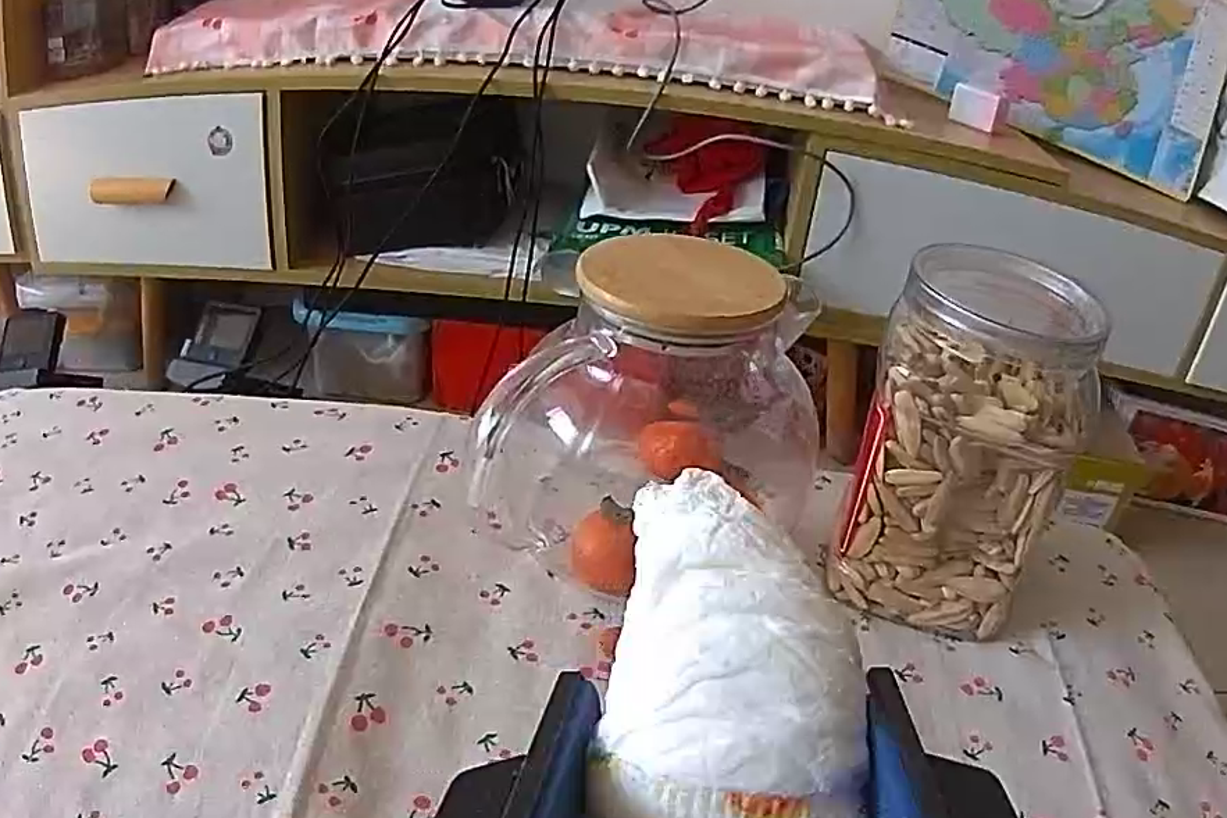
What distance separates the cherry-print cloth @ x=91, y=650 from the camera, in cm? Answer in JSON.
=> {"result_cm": 27.4}
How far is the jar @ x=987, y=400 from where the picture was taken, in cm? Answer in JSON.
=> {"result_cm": 31.4}
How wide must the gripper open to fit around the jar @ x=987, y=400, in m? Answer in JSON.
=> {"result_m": 0.082}
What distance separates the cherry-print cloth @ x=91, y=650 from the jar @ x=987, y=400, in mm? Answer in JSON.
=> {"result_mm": 373}
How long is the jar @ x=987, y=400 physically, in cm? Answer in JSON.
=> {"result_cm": 16.5}
